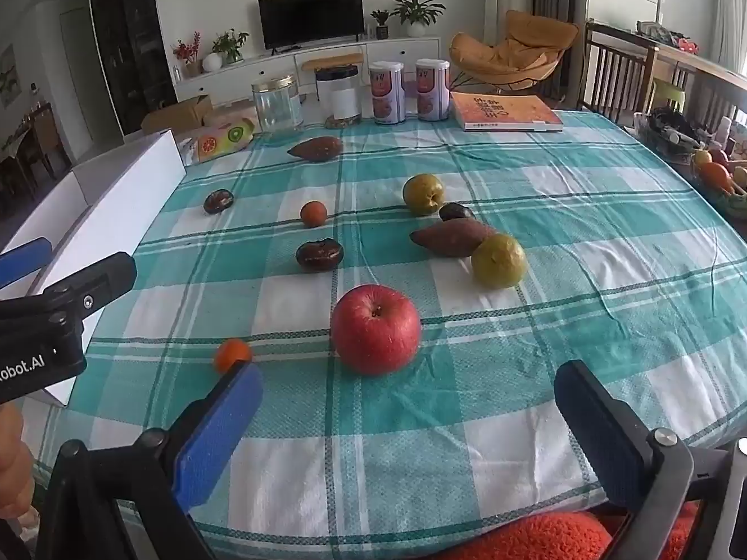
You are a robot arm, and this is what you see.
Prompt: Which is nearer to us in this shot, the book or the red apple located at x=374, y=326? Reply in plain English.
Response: Between the book and the red apple located at x=374, y=326, the one closer to the camera is the red apple.

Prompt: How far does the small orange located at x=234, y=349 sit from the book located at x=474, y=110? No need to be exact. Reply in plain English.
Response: Taking depth into account, the book located at x=474, y=110 and the small orange located at x=234, y=349 are 58 centimetres apart.

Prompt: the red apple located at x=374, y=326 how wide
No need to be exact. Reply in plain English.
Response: The true width of the red apple located at x=374, y=326 is 6 centimetres.

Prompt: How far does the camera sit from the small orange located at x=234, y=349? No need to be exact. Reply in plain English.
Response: The distance from the camera to the small orange located at x=234, y=349 comes out to 25 centimetres.

